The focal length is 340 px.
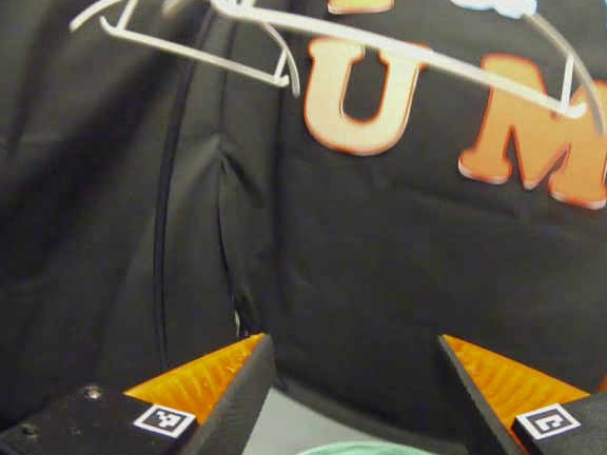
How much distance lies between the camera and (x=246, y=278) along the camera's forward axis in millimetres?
956

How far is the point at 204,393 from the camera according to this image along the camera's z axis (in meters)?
0.109

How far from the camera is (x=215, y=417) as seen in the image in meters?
0.092

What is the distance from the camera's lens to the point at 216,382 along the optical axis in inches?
4.65

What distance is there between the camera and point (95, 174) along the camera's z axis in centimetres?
67.3

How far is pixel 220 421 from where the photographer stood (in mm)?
92

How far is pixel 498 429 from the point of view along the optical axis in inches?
2.78
